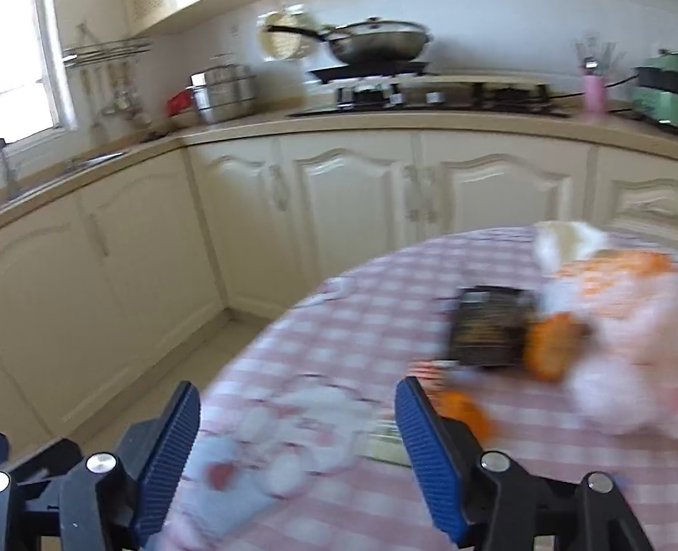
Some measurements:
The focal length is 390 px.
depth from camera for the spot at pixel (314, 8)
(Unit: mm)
1290 millimetres
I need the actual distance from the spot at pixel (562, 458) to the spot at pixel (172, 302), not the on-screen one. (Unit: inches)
51.8 inches
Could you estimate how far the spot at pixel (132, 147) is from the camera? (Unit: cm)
120.9 centimetres
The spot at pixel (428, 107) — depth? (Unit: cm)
85.0 centimetres
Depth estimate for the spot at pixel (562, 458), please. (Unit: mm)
163 millimetres
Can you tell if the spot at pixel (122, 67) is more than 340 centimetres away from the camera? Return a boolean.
false
